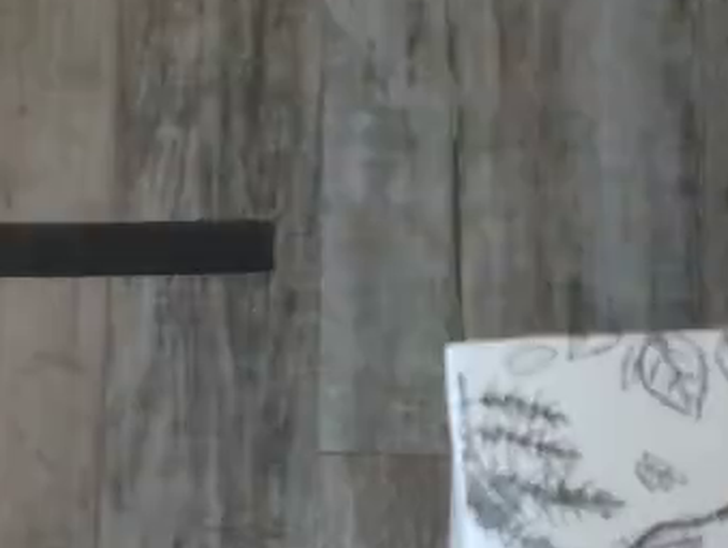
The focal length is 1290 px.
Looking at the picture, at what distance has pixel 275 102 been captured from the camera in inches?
18.22

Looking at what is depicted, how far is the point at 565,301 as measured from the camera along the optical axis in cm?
44.6

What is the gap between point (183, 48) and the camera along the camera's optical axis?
468 mm

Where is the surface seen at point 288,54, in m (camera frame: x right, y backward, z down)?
(-0.026, -0.466, -0.077)

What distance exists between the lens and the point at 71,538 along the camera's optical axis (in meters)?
0.431

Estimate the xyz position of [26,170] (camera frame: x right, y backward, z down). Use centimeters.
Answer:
(-11.6, -45.9, -3.5)

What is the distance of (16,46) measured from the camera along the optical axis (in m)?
0.469

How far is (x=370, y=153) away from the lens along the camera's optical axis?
0.458 m

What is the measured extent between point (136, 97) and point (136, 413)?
0.364 feet

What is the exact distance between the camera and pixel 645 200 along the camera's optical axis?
454 millimetres

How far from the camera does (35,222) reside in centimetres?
45.5

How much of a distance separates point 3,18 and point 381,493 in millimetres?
213

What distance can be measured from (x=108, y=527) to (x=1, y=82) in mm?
160

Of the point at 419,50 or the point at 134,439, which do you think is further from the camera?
the point at 419,50

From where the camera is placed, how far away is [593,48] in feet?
1.530

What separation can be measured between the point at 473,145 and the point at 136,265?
125 millimetres

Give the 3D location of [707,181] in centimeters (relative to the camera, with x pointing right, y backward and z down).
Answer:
(12.1, -45.6, -3.3)

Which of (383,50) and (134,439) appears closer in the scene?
(134,439)

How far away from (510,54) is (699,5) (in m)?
0.071
